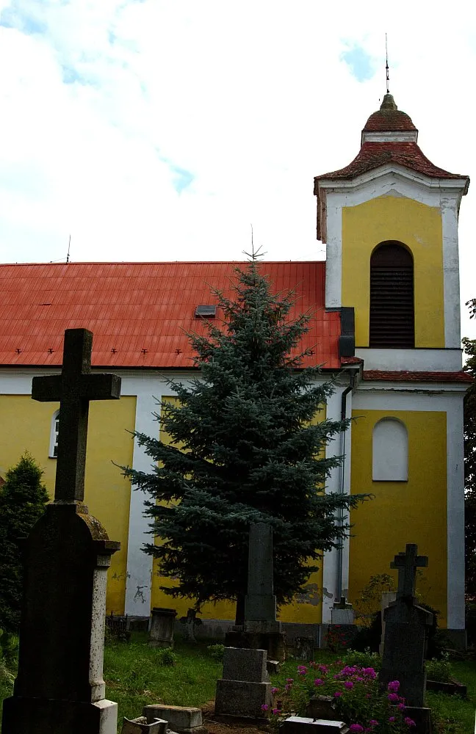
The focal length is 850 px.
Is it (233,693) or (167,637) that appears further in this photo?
(167,637)

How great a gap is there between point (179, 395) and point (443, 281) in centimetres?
828

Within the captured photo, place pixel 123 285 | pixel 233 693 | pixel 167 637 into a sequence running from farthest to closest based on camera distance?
1. pixel 123 285
2. pixel 167 637
3. pixel 233 693

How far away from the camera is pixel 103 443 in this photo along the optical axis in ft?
65.2

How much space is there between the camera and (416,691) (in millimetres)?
9203

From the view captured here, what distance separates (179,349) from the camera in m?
20.3

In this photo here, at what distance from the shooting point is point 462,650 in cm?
1777

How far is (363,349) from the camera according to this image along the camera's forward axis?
2050cm

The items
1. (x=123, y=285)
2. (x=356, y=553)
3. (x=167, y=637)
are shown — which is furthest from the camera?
(x=123, y=285)

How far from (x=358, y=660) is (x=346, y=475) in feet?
25.8

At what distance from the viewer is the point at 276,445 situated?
1523 cm

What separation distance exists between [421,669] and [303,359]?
11122 mm

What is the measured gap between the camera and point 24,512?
48.5ft

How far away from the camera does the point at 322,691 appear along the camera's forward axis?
8.44 m

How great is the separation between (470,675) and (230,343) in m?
7.12

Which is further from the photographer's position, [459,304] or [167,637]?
[459,304]

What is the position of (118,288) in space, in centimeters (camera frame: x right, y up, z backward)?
(-320, 210, -2270)

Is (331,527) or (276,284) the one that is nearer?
(331,527)

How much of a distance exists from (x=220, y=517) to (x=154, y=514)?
1.89m

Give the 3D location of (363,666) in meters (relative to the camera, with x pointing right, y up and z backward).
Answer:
(1.64, -3.92, -11.05)

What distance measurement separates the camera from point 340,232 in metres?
21.4

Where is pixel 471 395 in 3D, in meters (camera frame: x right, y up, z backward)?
(6.16, -0.77, -22.36)

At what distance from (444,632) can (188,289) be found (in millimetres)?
10534
